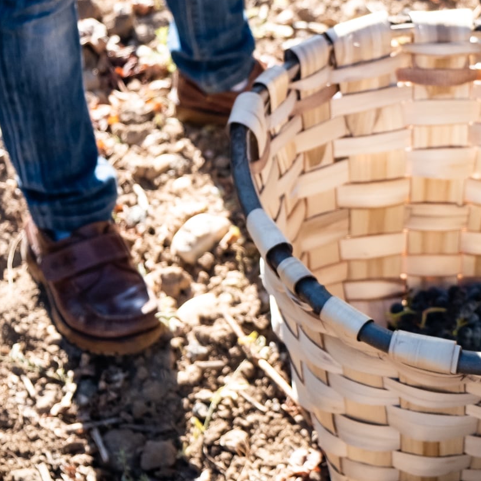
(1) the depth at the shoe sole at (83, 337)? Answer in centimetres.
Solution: 171.4 cm
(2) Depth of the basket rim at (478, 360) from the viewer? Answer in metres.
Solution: 1.316 m
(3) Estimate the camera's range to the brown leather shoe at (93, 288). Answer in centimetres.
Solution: 172.2 cm
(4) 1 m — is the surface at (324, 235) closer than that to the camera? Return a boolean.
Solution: False
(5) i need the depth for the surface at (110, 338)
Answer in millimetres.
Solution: 1707 mm
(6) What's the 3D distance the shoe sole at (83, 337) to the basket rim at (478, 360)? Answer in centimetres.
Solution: 62.5 cm
